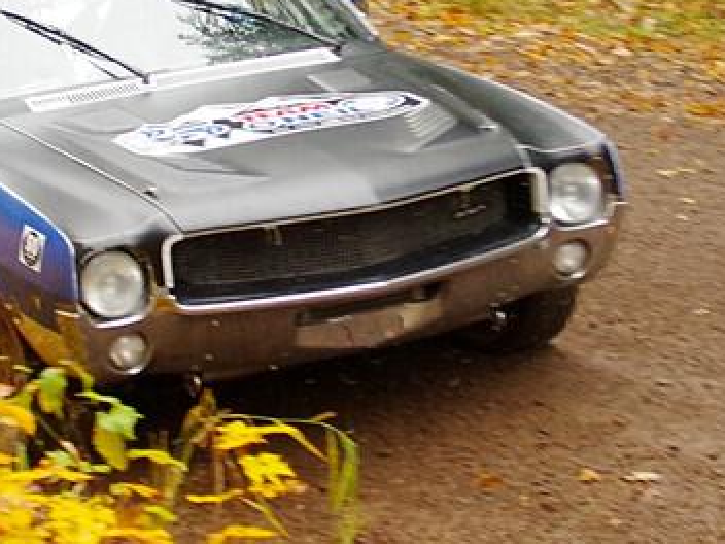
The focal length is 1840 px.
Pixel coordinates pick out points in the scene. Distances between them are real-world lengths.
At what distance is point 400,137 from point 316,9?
1.51 m

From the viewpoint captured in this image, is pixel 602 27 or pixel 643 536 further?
pixel 602 27

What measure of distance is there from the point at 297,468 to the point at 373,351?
483 mm

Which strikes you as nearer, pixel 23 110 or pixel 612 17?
pixel 23 110

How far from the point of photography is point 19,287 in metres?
5.92

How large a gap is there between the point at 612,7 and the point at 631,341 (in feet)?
20.4

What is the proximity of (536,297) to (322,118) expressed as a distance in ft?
3.55

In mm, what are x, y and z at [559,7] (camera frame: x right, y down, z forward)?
(1395, -1886, 13215)

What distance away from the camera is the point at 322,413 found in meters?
6.54

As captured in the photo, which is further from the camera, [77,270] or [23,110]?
[23,110]

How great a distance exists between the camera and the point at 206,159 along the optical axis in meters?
6.16

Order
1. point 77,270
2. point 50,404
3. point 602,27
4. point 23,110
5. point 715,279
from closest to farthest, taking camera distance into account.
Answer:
point 50,404 → point 77,270 → point 23,110 → point 715,279 → point 602,27

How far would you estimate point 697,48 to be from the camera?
12.2 metres

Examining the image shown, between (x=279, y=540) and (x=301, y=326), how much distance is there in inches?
27.2

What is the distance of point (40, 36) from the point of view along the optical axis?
7.10 m

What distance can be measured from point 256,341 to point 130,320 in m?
0.42

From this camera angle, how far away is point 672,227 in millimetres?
8823

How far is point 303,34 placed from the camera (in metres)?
7.51

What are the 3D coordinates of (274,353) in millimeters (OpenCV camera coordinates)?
(-283, 262, 5952)

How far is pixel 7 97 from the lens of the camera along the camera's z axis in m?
6.88

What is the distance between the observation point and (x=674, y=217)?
29.5 feet

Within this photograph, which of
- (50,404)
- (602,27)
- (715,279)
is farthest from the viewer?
(602,27)

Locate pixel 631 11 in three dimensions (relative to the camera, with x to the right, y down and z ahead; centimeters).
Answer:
(187, -183, 1303)
